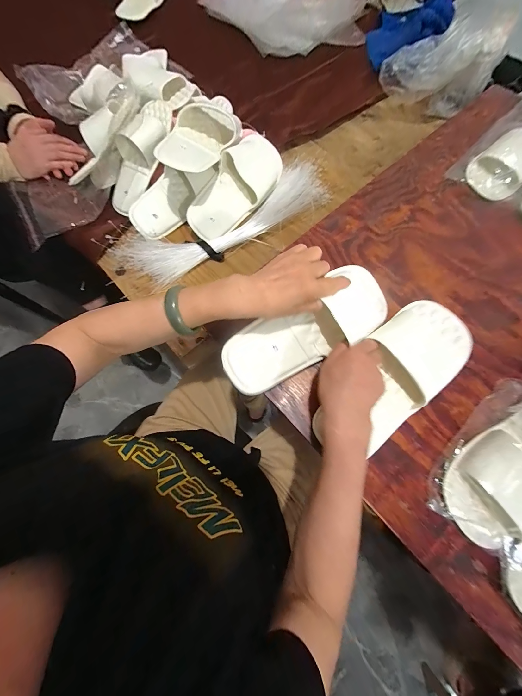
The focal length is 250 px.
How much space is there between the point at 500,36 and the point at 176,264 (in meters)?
0.803

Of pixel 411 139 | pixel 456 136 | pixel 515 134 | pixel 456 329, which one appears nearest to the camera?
pixel 456 329

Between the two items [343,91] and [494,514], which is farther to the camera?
[343,91]

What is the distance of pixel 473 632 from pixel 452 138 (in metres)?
1.337

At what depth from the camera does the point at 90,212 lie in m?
0.498

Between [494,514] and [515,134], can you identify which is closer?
[494,514]

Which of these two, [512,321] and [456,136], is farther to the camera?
[456,136]

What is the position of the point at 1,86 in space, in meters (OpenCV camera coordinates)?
(-0.681, -0.686, 0.657)

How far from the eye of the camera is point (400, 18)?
0.729 metres

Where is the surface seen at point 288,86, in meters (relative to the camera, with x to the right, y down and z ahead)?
(0.076, -0.719, 0.687)

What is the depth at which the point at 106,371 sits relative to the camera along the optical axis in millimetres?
1067

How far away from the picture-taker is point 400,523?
0.311 m

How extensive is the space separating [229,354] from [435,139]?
65.3 cm

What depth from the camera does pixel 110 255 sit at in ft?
1.639

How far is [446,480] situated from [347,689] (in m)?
0.958

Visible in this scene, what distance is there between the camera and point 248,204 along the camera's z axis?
1.771 ft

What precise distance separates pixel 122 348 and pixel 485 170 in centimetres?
71.8

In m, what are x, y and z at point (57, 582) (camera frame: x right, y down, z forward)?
(-0.127, 0.146, 0.156)

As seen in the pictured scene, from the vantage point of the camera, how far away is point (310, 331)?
0.366 meters

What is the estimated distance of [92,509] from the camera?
0.215 m

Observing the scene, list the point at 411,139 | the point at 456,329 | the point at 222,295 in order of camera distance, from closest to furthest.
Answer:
the point at 222,295, the point at 456,329, the point at 411,139

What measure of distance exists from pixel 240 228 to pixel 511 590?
0.635 metres

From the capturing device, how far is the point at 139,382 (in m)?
1.062
